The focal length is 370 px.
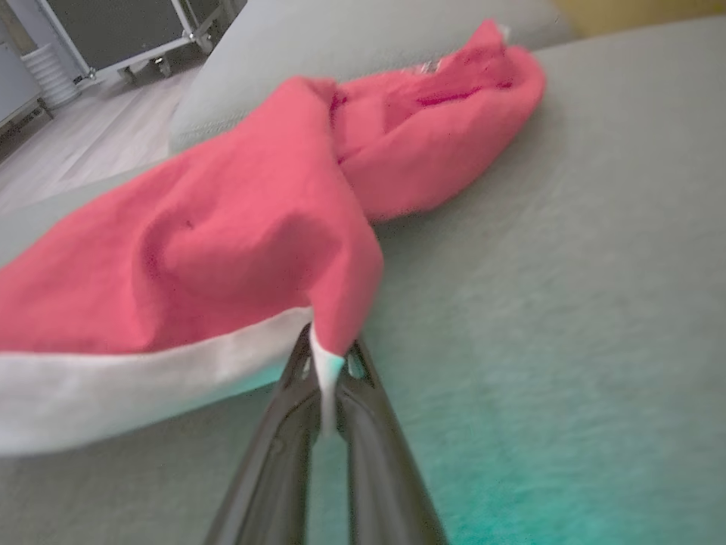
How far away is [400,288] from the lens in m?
0.147

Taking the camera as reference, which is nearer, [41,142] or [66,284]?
[66,284]

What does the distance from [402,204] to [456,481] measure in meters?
0.104

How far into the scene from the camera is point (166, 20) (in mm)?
2003

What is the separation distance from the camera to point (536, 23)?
0.467 meters

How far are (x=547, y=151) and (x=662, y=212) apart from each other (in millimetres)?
63

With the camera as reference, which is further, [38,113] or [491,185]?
[38,113]

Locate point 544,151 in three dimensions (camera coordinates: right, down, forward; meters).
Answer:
(0.091, -0.060, 0.201)

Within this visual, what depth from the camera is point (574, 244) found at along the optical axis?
0.150 m

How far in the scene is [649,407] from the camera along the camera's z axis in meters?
0.104

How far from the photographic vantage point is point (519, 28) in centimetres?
46.1

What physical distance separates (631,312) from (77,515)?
0.190 m

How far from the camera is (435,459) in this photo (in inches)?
3.98

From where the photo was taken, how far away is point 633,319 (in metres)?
0.124

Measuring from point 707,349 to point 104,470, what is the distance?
0.192m

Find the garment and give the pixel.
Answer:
(203, 257)

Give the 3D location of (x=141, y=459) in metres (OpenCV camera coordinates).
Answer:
(-0.074, 0.062, 0.113)

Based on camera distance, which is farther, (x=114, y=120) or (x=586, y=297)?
(x=114, y=120)
